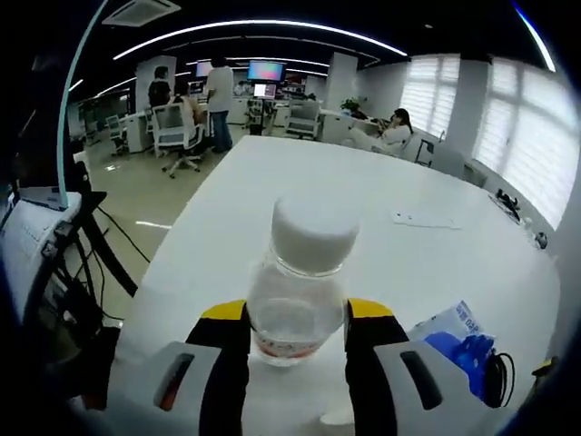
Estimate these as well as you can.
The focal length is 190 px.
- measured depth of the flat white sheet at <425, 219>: 0.43 m
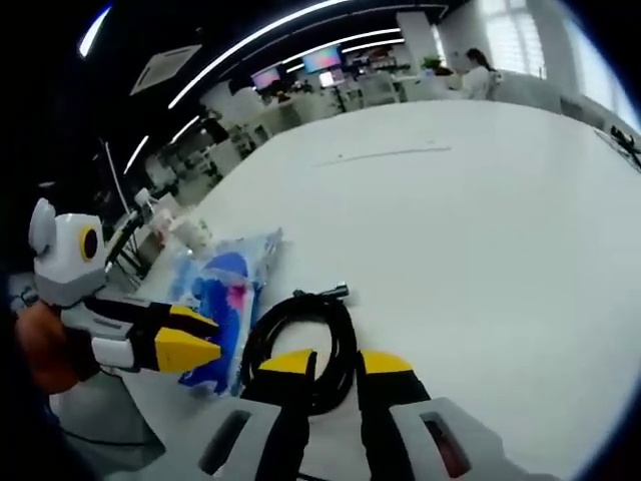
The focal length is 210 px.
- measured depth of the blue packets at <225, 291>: 0.22 m
